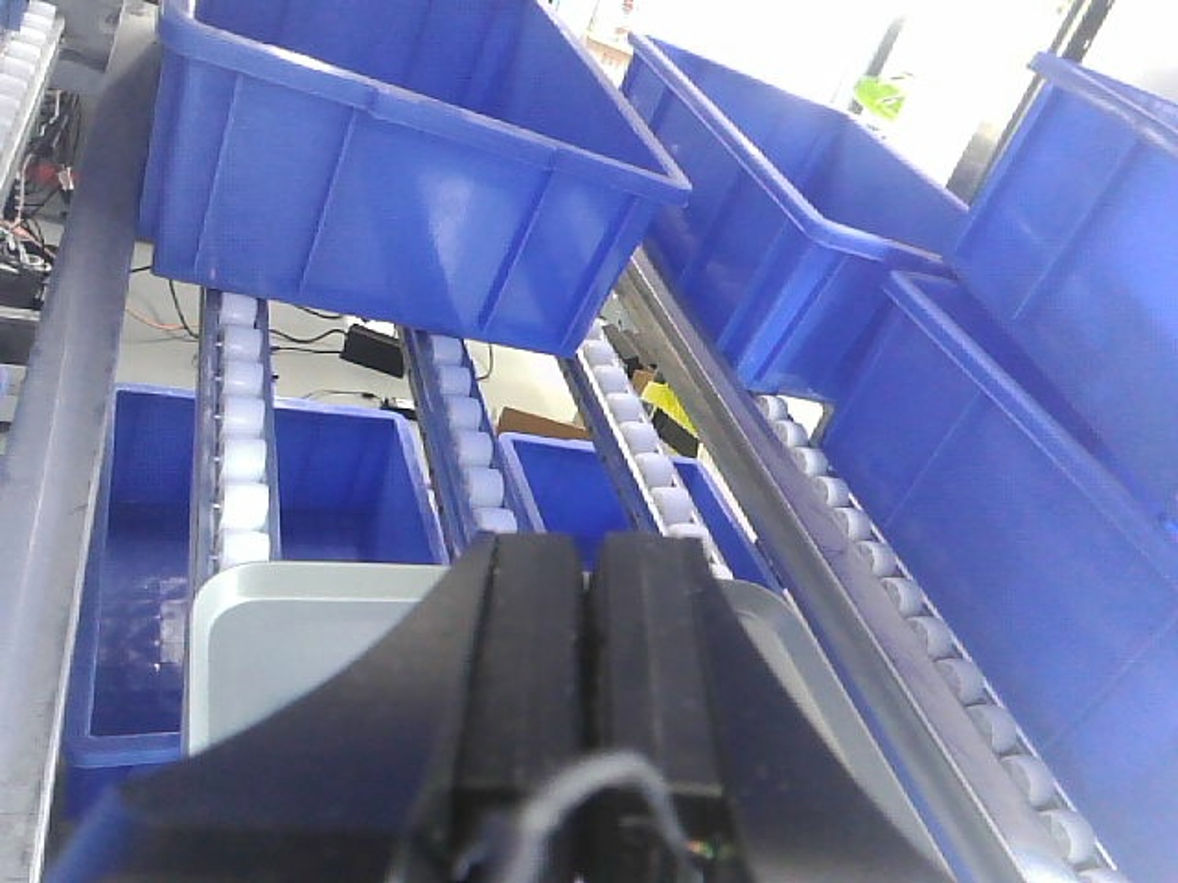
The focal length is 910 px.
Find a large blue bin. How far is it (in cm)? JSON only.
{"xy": [424, 164], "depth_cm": 57.4}
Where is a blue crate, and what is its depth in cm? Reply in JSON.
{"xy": [803, 210], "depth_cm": 69.4}
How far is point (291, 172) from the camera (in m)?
0.557
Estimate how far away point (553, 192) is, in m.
0.622
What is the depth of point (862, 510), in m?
0.712
